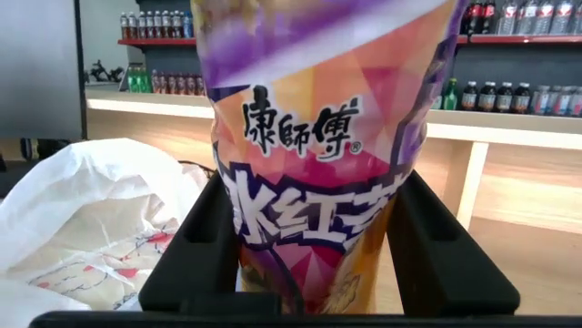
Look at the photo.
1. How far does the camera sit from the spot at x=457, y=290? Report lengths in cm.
Measured from the camera, the spot at x=457, y=290 is 6.6cm away.
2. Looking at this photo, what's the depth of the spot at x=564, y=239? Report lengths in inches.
From where the picture was taken, the spot at x=564, y=239 is about 17.5in away.
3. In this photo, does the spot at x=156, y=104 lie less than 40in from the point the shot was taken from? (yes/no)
yes
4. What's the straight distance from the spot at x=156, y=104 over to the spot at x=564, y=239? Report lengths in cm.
Going straight from the spot at x=156, y=104 to the spot at x=564, y=239 covers 69.1cm.
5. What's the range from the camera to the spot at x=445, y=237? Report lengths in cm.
In this image, the depth of the spot at x=445, y=237 is roughly 8.3cm.
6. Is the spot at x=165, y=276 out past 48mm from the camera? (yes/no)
yes
